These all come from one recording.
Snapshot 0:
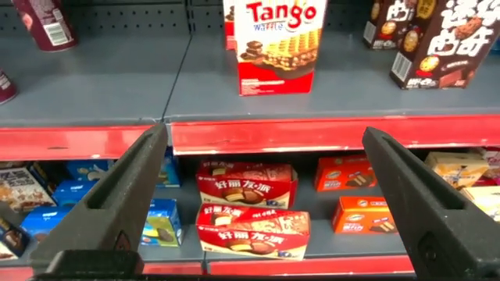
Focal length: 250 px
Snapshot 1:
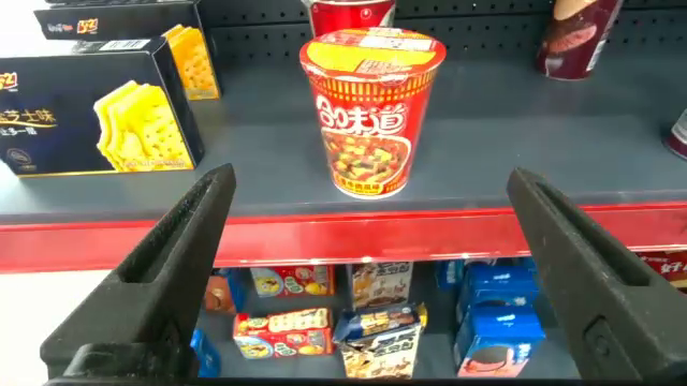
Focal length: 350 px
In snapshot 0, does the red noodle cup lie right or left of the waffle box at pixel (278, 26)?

left

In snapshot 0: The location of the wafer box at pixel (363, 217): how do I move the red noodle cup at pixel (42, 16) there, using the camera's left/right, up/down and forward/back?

right by 61.0 cm, then down by 38.4 cm, then forward by 13.8 cm

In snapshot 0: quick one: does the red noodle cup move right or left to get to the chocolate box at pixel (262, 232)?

right

